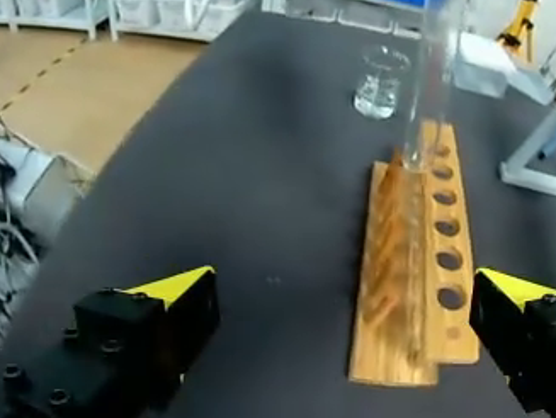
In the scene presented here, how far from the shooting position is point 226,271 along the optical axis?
315mm

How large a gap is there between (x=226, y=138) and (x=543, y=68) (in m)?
2.634

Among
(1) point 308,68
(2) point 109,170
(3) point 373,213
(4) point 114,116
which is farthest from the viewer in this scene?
(4) point 114,116

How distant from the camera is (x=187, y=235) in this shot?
1.104 feet

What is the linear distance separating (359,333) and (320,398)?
0.061 m

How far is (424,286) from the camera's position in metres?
0.217

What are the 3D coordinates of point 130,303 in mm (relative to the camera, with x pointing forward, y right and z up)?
(76, -34, -22)

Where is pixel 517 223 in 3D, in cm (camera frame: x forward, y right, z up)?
(35.2, 27.5, -2.7)

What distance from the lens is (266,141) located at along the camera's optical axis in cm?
42.7

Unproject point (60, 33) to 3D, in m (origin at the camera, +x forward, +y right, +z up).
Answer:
(2.265, -1.848, 1.275)

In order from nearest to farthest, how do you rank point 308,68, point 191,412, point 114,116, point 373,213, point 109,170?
point 191,412 < point 373,213 < point 109,170 < point 308,68 < point 114,116

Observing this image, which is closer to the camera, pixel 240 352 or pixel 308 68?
pixel 240 352

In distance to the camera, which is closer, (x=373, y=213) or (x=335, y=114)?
(x=373, y=213)

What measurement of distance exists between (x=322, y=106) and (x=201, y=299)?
0.425 meters

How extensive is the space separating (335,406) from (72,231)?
288 mm

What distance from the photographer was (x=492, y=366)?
249 mm

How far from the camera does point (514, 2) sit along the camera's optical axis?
168.4 cm

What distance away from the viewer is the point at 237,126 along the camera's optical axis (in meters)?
0.442

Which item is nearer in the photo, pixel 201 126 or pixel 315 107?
pixel 201 126

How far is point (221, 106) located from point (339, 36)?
1.085ft

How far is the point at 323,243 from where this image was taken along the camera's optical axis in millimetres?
337

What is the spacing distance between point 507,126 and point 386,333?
1.380 feet

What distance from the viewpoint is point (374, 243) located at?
0.320 m
